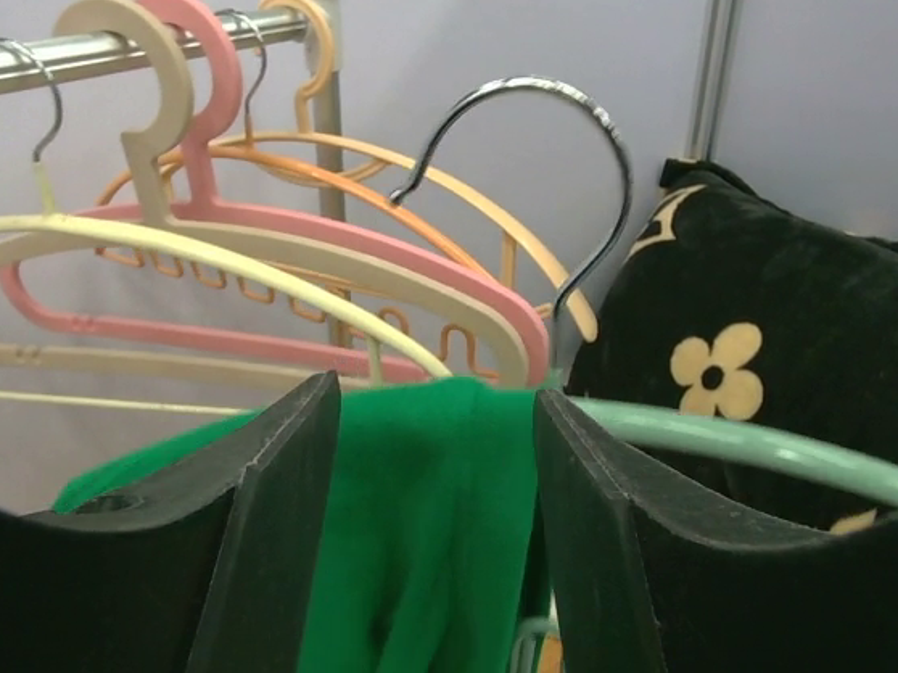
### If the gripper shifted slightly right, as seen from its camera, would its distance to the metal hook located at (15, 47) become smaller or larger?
larger

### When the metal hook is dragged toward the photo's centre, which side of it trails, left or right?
left

